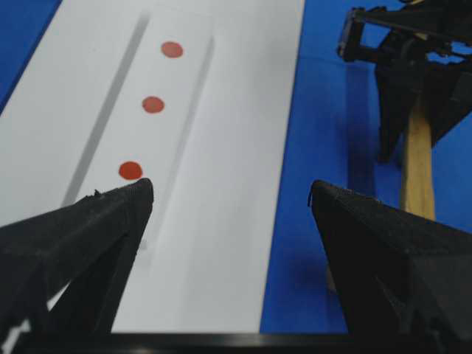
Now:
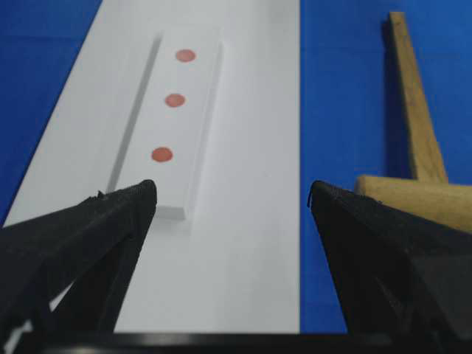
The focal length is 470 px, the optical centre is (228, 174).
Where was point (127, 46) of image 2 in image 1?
[108, 22]
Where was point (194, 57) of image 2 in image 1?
[181, 53]
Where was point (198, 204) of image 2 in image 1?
[162, 231]
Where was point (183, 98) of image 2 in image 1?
[162, 103]
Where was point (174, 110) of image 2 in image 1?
[151, 116]
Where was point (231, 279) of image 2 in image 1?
[187, 324]
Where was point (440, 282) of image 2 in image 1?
on the gripper
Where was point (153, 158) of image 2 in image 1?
[120, 174]
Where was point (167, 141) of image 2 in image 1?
[138, 155]
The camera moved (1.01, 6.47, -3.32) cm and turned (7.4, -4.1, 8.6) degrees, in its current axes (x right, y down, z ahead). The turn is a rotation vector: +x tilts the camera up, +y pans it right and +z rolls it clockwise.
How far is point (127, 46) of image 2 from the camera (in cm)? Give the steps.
Same point in image 1: (108, 22)
Lens distortion: small
With the camera's turn undone = (108, 22) rotated by (-7.4, 4.1, -8.6) degrees = (130, 104)
Parallax in y = 104 − 46 = 58 px
Pixels from centre = 104 − 174 = -70 px
Depth = (focal length × move down − pixels from centre × move ahead) / parallax = (470 × 6.47 − (-70) × (-3.32)) / 58 = (3040.9 − 232.4) / 58 = 2808.5 / 58 = 48.4 cm
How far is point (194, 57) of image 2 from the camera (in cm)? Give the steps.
Same point in image 1: (181, 53)
Lens distortion: small
With the camera's turn undone = (181, 53) rotated by (-7.4, 4.1, -8.6) degrees = (203, 122)
Parallax in y = 122 − 57 = 65 px
Pixels from centre = 122 − 174 = -52 px
Depth = (focal length × move down − pixels from centre × move ahead) / parallax = (470 × 6.47 − (-52) × (-3.32)) / 65 = (3040.9 − 172.64) / 65 = 2868.26 / 65 = 44.1 cm
